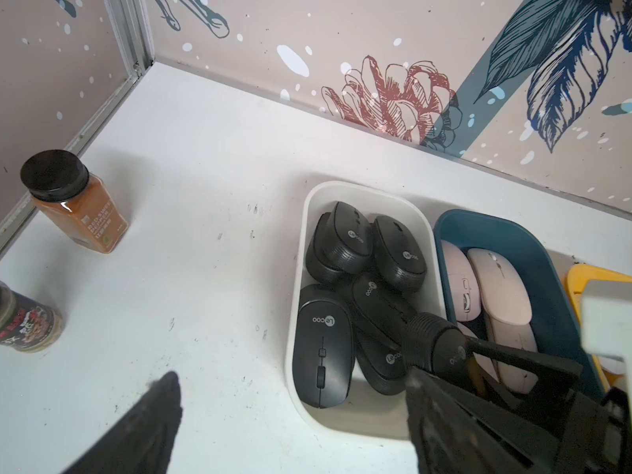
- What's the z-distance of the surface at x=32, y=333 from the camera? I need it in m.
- In this image, the depth of the surface at x=32, y=333 is roughly 0.204 m.
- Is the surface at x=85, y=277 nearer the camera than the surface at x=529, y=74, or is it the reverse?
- Of the surface at x=85, y=277 and the surface at x=529, y=74, the camera is closer to the surface at x=85, y=277.
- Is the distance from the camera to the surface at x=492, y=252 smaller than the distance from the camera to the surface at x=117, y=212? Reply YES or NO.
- NO
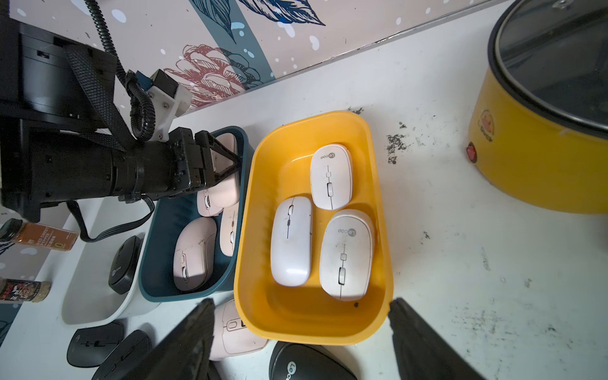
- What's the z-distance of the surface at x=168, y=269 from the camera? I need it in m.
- In this image, the depth of the surface at x=168, y=269 is roughly 0.322 m.
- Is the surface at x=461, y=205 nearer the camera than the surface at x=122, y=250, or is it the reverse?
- Of the surface at x=461, y=205 and the surface at x=122, y=250, the camera is closer to the surface at x=461, y=205.
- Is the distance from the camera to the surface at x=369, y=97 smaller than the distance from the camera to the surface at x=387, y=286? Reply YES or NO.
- NO
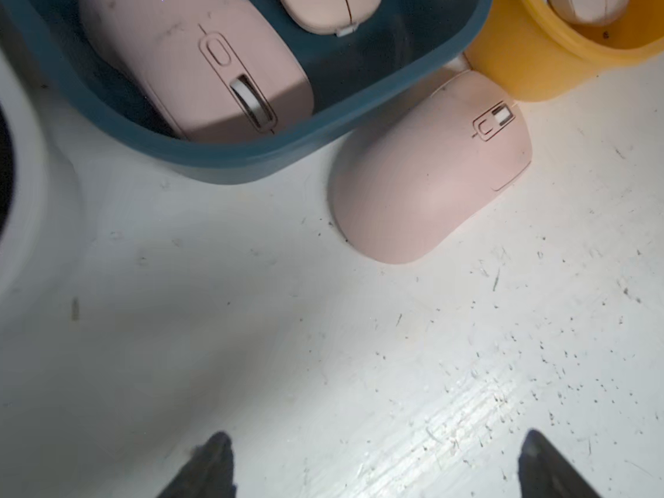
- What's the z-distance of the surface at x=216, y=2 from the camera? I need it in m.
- In this image, the depth of the surface at x=216, y=2 is roughly 0.152 m.
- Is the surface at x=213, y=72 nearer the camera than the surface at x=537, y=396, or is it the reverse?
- Of the surface at x=213, y=72 and the surface at x=537, y=396, the camera is closer to the surface at x=213, y=72.
